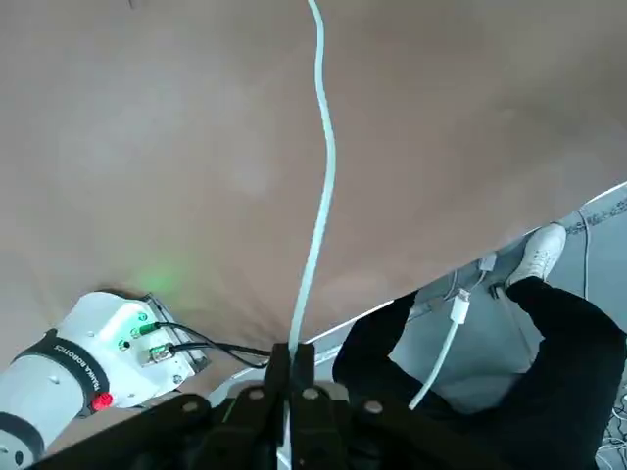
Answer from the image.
Point (420, 451) is how far from the camera?
A: 0.135 metres
B: 0.085 metres
C: 0.215 metres
D: 0.341 metres
B
Is the camera more than 0.9 metres away from point (100, 284)?
A: No
B: Yes
A
What's the range from the camera to point (171, 62)?
A: 0.287 metres
B: 0.473 metres
B
what is distance of point (378, 71) to the camera
A: 0.796 metres
B: 0.439 metres
B
Can you tell if point (230, 93) is more than 0.7 metres away from the camera?
A: Yes
B: No
B
Looking at this photo, would you say point (506, 257) is nearer to the camera than point (175, 117)?
A: No
B: Yes
A
How long would a straight line from point (506, 257) to point (171, 62) be?
A: 1.720 metres
B: 2.430 metres
C: 1.217 metres
D: 0.861 metres
C
How far is point (420, 451) located from point (175, 117)?
A: 0.906 metres
B: 0.510 metres
B
